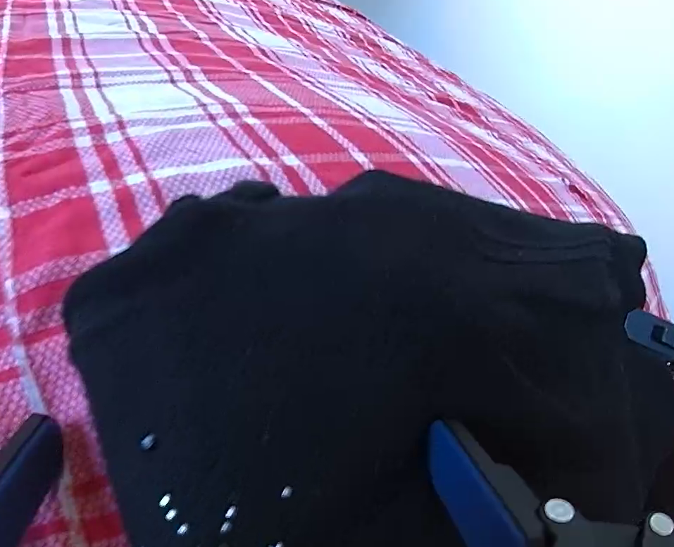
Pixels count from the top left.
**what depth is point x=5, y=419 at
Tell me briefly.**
About 8.3 centimetres from the camera.

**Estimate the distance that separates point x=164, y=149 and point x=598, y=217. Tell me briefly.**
About 42.8 centimetres, straight-line.

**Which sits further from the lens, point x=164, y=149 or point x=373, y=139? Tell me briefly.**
Looks like point x=373, y=139.

